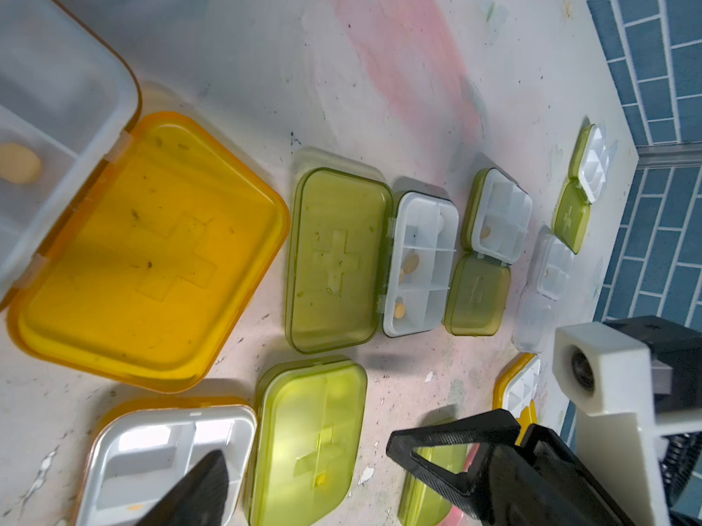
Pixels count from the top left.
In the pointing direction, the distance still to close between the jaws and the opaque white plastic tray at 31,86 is 0.055 m.
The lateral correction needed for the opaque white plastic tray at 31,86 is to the left.
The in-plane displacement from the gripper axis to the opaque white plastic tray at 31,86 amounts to 0.107 m to the left and 0.093 m up.
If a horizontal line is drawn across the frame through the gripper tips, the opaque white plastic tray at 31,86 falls above it.
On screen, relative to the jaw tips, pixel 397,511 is lower.
